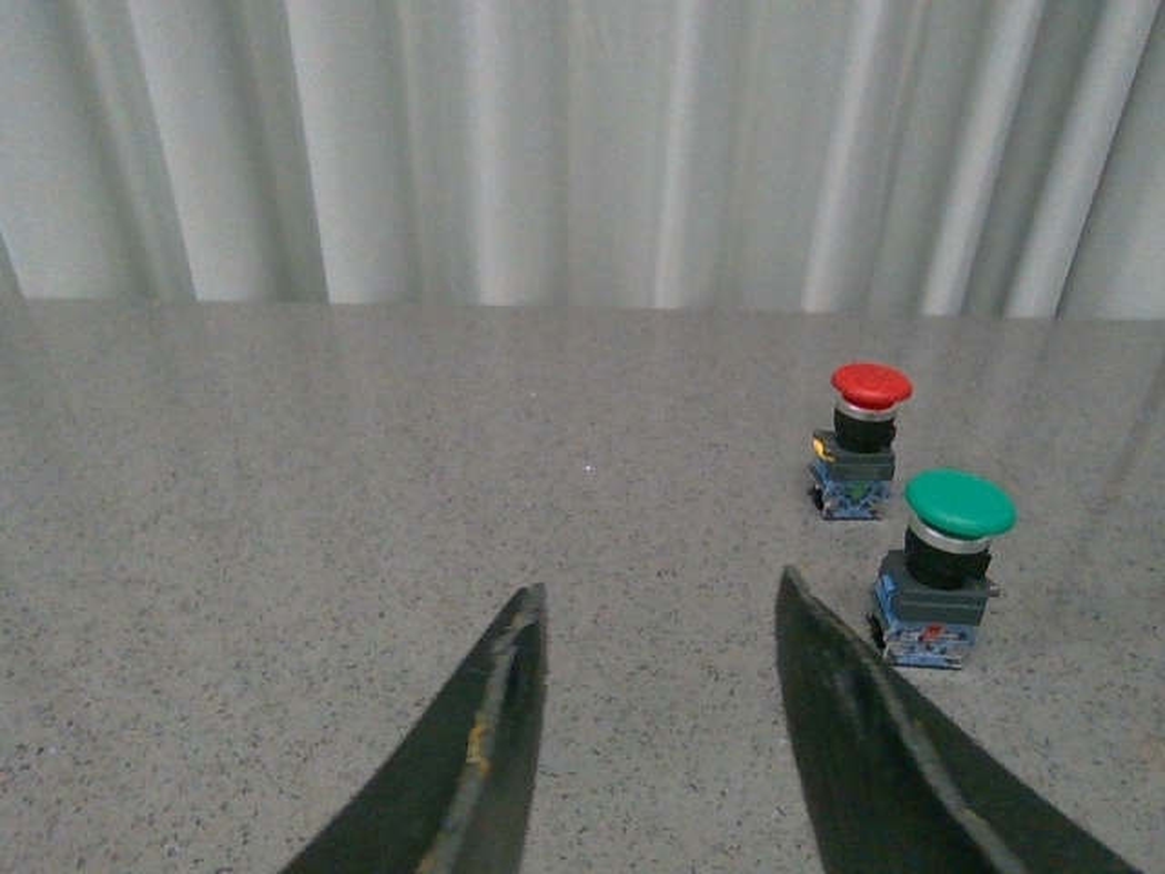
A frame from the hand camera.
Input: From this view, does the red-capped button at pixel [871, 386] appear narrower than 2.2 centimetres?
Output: no
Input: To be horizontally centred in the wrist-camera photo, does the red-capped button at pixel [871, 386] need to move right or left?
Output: left
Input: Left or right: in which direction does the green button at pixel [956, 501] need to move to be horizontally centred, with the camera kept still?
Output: left
